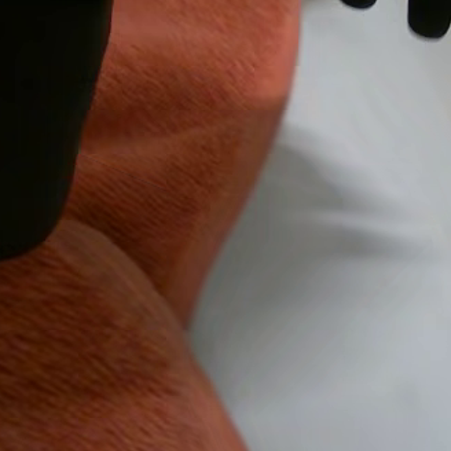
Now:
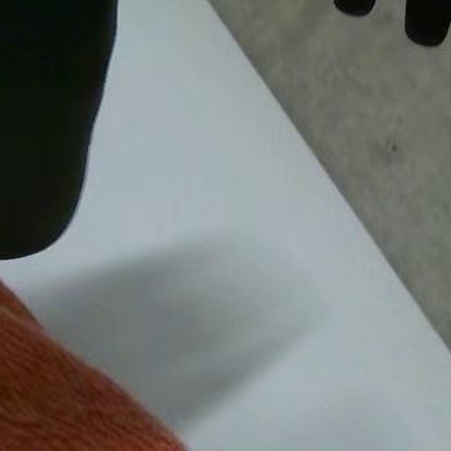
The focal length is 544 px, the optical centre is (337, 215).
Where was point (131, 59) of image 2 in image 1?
[442, 173]
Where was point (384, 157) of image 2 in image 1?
out of view
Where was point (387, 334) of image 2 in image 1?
out of view
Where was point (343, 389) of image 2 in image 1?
out of view
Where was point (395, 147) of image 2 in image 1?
out of view
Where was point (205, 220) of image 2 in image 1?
out of view
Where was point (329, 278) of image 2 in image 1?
out of view
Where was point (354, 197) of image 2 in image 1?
out of view
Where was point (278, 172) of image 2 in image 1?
out of view
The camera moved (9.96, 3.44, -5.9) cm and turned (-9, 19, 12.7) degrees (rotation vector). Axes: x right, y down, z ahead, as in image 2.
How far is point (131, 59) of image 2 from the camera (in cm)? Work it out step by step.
Match in image 1: (442, 173)
Lens distortion: small
Without the rotation = (442, 173) rotated by (9, -19, -12.7) degrees = (239, 83)
Parallax in x = 239 − 131 = 108 px
Pixels from centre = 239 − 337 = -98 px
Depth = (focal length × move right − pixels from centre × move ahead) / parallax = (544 × 9.96 − (-98) × (-5.9)) / 108 = (5418.24 − 578.2) / 108 = 4840.04 / 108 = 44.8 cm
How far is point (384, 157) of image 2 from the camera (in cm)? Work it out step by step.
Match in image 1: out of view, so can't triangulate
Estimated depth ≈ 58.3 cm
